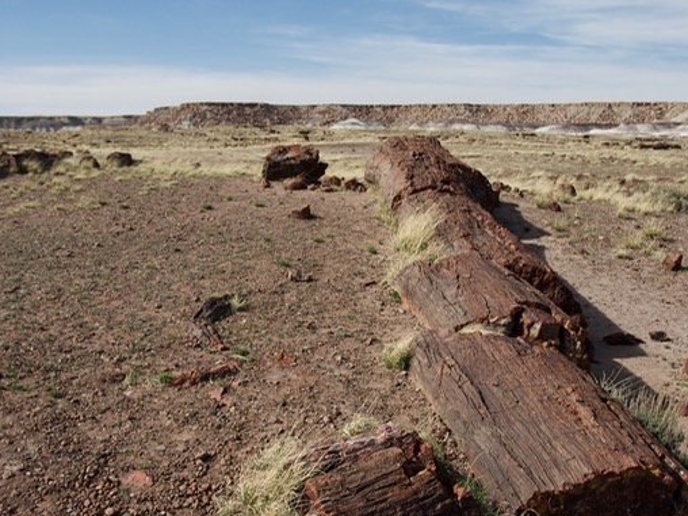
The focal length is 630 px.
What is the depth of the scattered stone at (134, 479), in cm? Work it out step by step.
Edges: (119, 479), (152, 479)
True size: about 23.5 cm
Apparent size = 152 - 119 = 33 px
Distance = focal length * true size / apparent size = 630 * 23.5 / 33 = 448.6 cm
